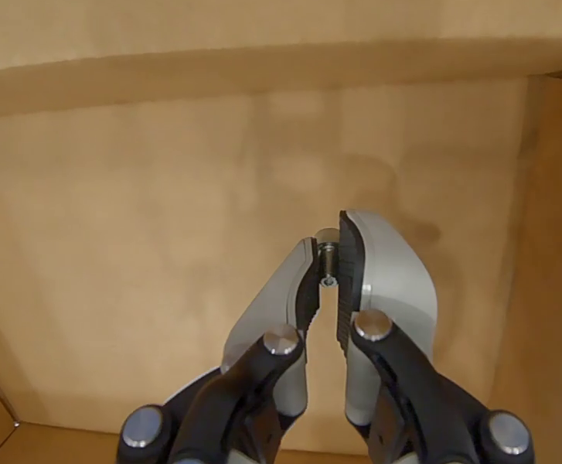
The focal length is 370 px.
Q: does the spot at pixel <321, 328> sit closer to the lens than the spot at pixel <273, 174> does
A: No
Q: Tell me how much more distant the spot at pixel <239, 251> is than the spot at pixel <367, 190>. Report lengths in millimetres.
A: 23 millimeters
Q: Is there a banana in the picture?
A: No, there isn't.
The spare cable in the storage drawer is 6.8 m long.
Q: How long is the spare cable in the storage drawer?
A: The spare cable is 6.8 m long.
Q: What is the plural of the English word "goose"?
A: Geese.
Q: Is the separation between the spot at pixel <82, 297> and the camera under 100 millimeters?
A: No
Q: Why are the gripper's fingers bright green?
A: The fingers aren't green; they are grey and black.
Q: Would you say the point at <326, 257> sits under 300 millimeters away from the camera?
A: Yes
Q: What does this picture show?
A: A robot gripper with grey and black fingers is holding a small metallic object above the bottom of a brown box.
